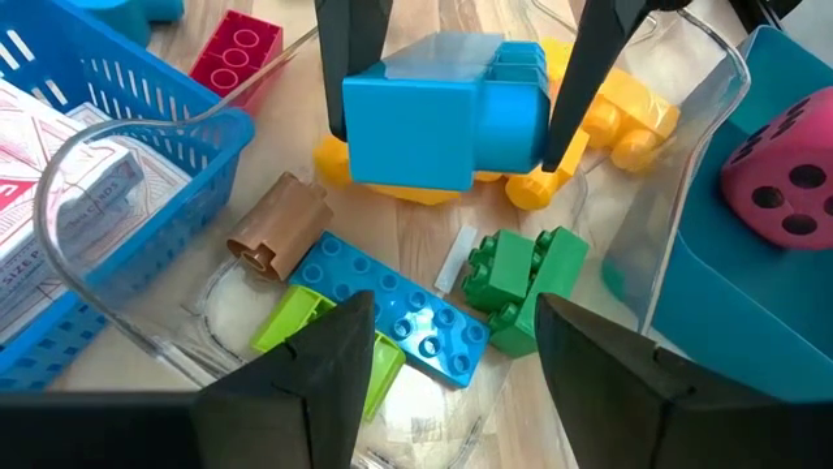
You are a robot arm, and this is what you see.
(1) If the photo were rotated 180 degrees, which side would the green brick at pixel [562, 248] end up on, left or right?
Solution: left
(2) If the green brick at pixel [562, 248] should be pushed toward the brown peg, do the fingers go on its right or left side in the camera image?
Solution: right
(3) Does the blue brick at pixel [440, 336] sit sideways between the brown peg and the image's right edge?
Solution: yes
(4) Which of the blue brick at pixel [440, 336] or the brown peg has the larger y coordinate if y increases downward in the image?
Solution: the blue brick
